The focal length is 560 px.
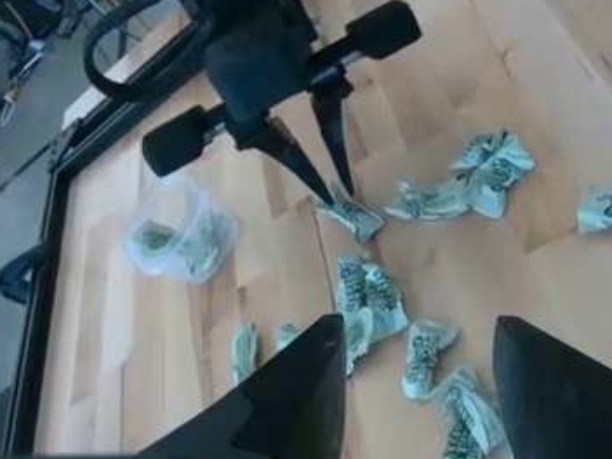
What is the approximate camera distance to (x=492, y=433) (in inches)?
10.65

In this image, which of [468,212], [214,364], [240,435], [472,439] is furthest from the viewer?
[214,364]

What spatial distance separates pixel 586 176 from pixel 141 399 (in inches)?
15.17

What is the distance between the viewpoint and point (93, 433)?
0.507m

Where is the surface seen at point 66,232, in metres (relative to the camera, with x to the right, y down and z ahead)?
(-0.287, 0.004, 0.718)

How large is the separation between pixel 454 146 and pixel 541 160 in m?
0.066

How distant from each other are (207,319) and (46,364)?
9.45 inches

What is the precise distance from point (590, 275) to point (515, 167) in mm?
83

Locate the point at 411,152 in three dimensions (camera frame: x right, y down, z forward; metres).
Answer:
(0.077, -0.056, 0.406)

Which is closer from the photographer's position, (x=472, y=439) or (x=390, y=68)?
(x=472, y=439)

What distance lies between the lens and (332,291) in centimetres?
39.7

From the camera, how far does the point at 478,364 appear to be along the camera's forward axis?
0.303 metres

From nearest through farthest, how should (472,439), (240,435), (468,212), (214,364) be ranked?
(240,435) → (472,439) → (468,212) → (214,364)

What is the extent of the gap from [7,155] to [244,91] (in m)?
3.852

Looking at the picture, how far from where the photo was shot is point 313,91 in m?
0.355

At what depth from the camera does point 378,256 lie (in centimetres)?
38.4

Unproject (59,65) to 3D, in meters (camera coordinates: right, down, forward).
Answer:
(-1.566, -1.056, 3.832)

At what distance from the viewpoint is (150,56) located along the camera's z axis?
30.71 inches

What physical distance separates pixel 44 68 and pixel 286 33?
419.9 centimetres

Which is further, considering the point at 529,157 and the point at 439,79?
the point at 439,79

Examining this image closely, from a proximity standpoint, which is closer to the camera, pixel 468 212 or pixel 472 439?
pixel 472 439

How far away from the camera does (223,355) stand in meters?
0.442

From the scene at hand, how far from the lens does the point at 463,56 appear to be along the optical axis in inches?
16.34
